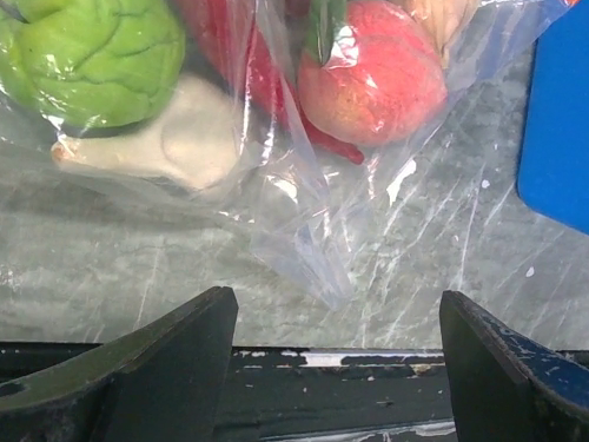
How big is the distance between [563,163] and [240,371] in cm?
25.9

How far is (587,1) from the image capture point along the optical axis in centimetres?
31.4

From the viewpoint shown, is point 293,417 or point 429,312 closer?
point 293,417

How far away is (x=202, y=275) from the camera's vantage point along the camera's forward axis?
0.940ft

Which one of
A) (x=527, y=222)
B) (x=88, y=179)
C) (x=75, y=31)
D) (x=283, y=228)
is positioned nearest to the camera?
(x=75, y=31)

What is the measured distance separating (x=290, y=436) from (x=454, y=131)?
23.5 cm

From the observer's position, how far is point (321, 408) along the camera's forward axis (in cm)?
34.5

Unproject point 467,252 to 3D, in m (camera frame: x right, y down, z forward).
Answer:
(0.133, 0.024, 0.378)

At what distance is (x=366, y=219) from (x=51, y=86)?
7.78 inches

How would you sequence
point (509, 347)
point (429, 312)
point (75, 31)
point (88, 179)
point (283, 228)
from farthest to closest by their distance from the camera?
point (429, 312) > point (283, 228) > point (88, 179) > point (75, 31) > point (509, 347)

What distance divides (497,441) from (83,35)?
176mm

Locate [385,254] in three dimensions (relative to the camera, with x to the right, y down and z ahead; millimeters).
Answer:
(63, 23, 341)

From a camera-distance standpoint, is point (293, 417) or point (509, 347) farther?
point (293, 417)

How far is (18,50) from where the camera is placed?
0.185 metres

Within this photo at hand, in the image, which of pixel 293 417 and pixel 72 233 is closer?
pixel 72 233

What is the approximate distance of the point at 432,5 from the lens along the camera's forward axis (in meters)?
0.252

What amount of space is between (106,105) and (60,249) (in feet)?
0.288

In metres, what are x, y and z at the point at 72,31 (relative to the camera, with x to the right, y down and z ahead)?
(-0.073, -0.063, 0.181)

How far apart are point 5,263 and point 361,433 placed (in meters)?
0.252

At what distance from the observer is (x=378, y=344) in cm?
35.8

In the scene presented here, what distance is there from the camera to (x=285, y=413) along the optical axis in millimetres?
331

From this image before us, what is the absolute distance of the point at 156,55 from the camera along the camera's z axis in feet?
0.648

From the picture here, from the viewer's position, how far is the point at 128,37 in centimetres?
18.8
